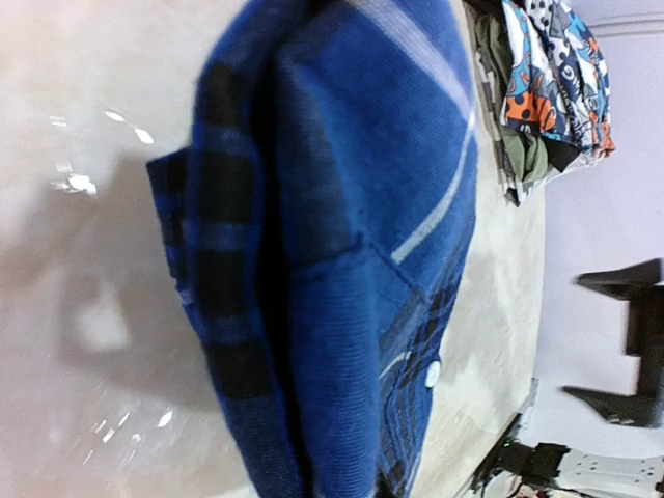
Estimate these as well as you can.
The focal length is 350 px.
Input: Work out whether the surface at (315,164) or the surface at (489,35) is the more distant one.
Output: the surface at (489,35)
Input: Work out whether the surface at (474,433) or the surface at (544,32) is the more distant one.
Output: the surface at (474,433)
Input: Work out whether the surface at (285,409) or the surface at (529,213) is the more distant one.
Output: the surface at (529,213)
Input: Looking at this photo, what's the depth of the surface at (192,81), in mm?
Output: 157 millimetres
